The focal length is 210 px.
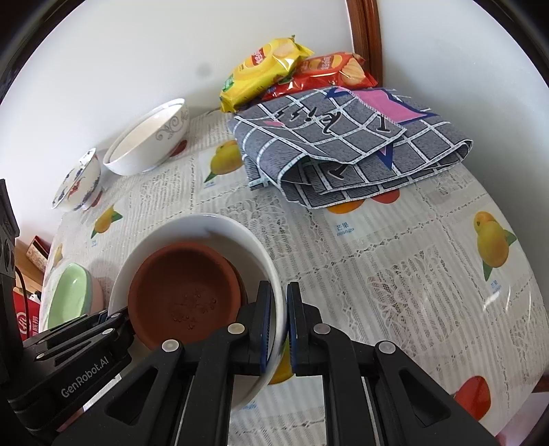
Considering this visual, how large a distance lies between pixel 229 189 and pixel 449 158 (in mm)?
261

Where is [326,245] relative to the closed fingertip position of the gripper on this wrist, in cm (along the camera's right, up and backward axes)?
(4.0, 2.7, -5.1)

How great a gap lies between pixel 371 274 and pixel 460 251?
98mm

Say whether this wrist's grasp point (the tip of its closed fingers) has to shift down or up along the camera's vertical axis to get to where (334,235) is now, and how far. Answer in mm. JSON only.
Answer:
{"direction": "up", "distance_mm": 35}

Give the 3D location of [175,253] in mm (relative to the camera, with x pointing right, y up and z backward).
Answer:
(-65, -12, -122)

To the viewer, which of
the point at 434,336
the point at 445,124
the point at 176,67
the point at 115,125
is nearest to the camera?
the point at 434,336

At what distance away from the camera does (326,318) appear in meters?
0.149

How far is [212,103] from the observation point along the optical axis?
40.7 cm

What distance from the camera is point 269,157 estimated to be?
0.542 ft

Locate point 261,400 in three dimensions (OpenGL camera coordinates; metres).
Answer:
(-0.013, -0.126, -0.123)

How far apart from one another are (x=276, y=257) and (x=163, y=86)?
457 mm

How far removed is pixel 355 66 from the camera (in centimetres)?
24.3

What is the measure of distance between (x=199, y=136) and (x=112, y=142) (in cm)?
28.5

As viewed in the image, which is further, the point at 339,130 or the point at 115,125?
the point at 115,125

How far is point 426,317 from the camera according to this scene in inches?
5.02

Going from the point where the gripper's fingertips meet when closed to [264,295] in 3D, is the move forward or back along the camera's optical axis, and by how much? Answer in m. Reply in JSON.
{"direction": "back", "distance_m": 0.035}

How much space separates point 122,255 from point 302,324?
268 mm

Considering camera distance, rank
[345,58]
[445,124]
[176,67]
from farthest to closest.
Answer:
1. [176,67]
2. [345,58]
3. [445,124]

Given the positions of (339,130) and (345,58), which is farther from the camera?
(345,58)

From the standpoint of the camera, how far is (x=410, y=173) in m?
0.178

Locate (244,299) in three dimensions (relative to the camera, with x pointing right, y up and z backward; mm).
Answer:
(-19, -37, -114)

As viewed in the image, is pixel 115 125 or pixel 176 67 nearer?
pixel 176 67

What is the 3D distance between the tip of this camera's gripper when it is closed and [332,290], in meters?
0.052

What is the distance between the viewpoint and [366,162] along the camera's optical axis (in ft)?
0.634

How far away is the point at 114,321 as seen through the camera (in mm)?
88

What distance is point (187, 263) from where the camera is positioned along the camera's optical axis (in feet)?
0.409

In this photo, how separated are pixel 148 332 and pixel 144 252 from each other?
0.188 ft
